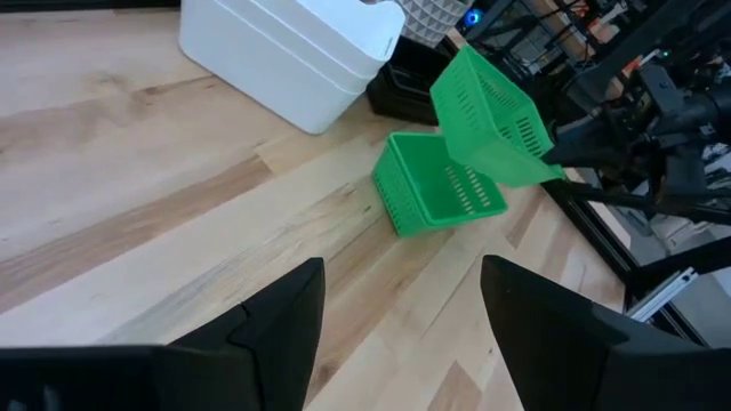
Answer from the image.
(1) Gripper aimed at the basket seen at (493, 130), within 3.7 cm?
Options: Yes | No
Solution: No
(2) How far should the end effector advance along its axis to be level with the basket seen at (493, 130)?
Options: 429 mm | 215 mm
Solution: 215 mm
